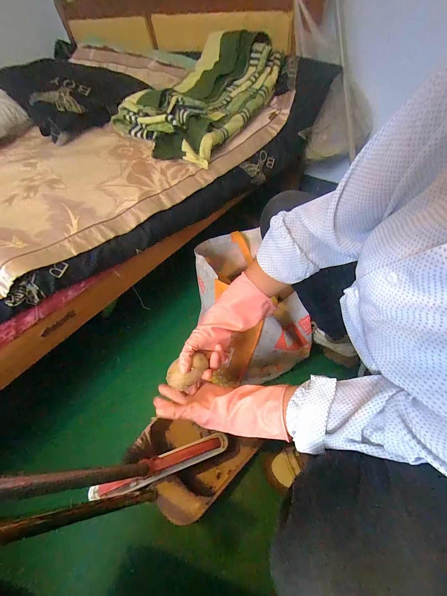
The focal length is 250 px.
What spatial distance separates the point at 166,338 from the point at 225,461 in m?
0.438

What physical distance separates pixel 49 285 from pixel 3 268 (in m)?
0.075

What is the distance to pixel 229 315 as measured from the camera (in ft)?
1.528

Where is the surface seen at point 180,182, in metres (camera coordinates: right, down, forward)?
(-0.114, -0.303, 0.652)

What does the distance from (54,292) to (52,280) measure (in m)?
0.028

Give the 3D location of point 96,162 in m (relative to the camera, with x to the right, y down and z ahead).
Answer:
(-0.357, -0.381, 0.701)

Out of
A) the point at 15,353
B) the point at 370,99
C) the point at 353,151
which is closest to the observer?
the point at 15,353

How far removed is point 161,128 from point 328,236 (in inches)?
23.11

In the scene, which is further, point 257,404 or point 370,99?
point 370,99

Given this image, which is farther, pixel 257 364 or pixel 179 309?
pixel 179 309

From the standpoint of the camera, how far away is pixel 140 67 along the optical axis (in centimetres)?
117.7

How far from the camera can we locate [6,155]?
0.814 meters

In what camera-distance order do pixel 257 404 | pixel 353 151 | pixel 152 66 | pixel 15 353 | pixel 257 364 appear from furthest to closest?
pixel 152 66 > pixel 353 151 > pixel 257 364 > pixel 15 353 > pixel 257 404

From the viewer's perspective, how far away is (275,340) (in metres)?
0.628

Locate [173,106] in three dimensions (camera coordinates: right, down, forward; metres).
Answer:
(-0.135, -0.523, 0.677)

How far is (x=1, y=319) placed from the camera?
46.2cm

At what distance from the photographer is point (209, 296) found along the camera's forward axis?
27.83 inches

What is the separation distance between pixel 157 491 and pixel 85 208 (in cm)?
65.2

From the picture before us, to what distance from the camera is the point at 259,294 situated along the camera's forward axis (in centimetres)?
45.1

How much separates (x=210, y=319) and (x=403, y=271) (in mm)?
316

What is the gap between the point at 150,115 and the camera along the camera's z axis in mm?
690

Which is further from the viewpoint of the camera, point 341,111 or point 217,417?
point 341,111

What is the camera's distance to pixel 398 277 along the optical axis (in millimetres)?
245
